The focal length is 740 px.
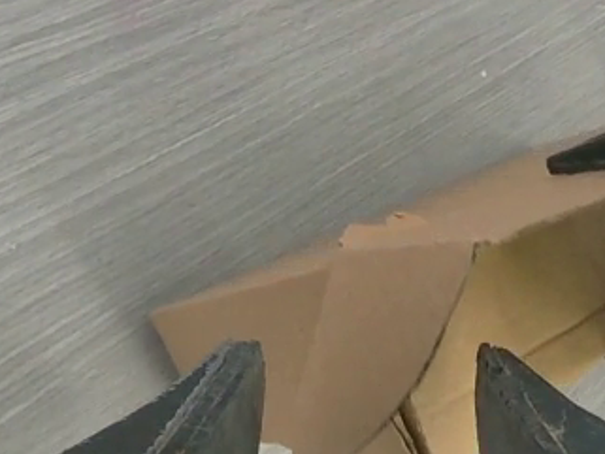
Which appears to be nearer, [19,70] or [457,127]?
[19,70]

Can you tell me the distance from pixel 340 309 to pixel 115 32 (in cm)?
24.2

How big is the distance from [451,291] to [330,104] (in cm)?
27.4

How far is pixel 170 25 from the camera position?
1.275 ft

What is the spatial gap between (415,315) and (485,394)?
3.5cm

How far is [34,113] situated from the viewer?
0.35 m

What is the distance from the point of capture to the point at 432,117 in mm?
438

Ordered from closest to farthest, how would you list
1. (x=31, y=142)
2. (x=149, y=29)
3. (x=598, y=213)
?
(x=598, y=213), (x=31, y=142), (x=149, y=29)

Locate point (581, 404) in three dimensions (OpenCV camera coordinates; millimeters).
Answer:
(170, 108, 430)

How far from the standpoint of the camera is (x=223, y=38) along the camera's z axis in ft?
1.31

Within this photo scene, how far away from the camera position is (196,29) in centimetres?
39.3

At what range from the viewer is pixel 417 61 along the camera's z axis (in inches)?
17.45

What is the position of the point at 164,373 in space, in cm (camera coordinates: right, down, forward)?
(-6.2, 6.8, 34.5)

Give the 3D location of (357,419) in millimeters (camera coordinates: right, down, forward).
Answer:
(14, 48, 181)

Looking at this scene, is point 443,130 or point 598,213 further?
point 443,130

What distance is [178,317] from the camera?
1.042 feet

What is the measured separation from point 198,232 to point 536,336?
0.21 meters

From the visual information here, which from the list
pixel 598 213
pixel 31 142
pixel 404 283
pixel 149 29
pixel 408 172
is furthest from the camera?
pixel 408 172

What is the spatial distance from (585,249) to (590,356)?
3.2 cm

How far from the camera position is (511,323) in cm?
19.5

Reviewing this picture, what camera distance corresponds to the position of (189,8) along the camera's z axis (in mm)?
395

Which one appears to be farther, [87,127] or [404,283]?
[87,127]
